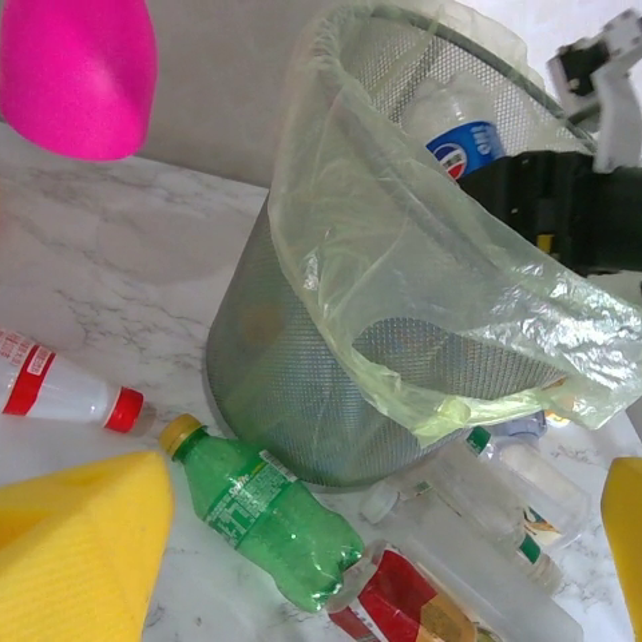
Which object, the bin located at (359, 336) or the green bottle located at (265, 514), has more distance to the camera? The green bottle
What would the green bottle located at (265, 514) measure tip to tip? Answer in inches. 6.2 in
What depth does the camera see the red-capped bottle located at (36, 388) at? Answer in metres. 0.324 m
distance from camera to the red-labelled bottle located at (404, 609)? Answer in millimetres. 347 mm
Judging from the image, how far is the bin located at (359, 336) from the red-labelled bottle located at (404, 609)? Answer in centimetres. 20.1 cm
